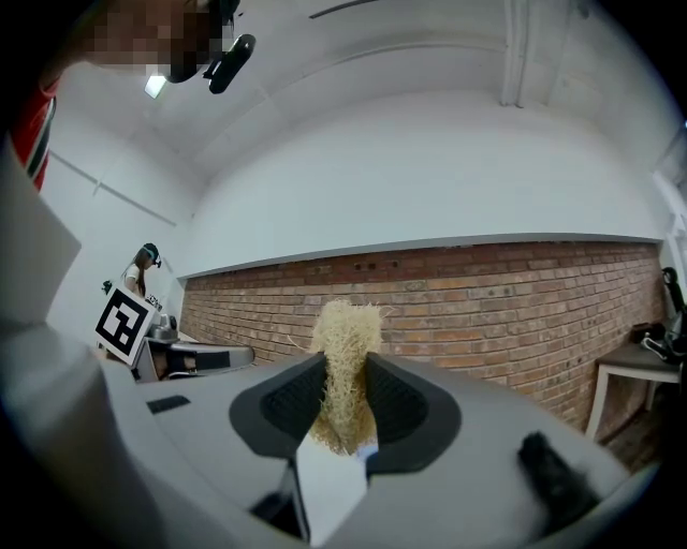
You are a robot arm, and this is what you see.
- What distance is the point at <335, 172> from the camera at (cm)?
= 95.9
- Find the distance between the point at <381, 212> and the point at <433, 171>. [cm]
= 39.4
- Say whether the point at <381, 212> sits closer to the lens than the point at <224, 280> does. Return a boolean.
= true
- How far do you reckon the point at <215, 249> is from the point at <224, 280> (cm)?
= 30.2
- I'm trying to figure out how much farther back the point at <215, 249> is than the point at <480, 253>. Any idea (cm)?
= 58.0
